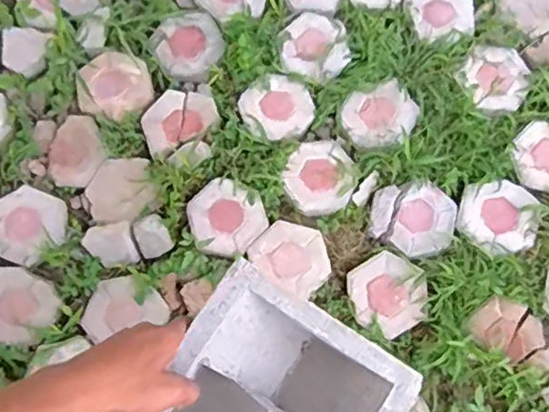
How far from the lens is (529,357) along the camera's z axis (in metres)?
1.37

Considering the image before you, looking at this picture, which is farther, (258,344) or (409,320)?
(409,320)

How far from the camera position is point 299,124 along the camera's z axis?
159.7cm

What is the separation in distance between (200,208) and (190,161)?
5.49 inches

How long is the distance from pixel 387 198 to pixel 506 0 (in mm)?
670

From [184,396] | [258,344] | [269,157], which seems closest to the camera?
[184,396]

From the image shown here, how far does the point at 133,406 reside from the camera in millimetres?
433

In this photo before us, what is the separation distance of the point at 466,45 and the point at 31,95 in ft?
3.96

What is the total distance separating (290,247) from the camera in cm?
149.1

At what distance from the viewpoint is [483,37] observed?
5.325 ft

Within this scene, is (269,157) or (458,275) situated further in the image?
(269,157)

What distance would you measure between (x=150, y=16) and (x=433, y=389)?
1.27m

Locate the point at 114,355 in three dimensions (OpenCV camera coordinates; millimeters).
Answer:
(-124, 116, 443)

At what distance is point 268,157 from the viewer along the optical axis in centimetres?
156.4

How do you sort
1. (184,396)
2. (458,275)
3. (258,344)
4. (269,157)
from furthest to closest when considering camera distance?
(269,157)
(458,275)
(258,344)
(184,396)

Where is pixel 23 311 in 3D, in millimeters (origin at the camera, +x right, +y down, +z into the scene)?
(-635, 270, 1461)

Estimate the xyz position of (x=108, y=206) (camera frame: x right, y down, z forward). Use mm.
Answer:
(-446, 4, 1566)

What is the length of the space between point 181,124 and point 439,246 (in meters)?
0.76

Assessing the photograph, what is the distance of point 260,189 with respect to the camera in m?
1.53

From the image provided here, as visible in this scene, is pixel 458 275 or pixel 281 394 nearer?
pixel 281 394

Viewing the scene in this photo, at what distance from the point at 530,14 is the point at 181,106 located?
100.1 centimetres

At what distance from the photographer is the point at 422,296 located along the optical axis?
55.72 inches

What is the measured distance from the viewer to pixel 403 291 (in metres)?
1.42
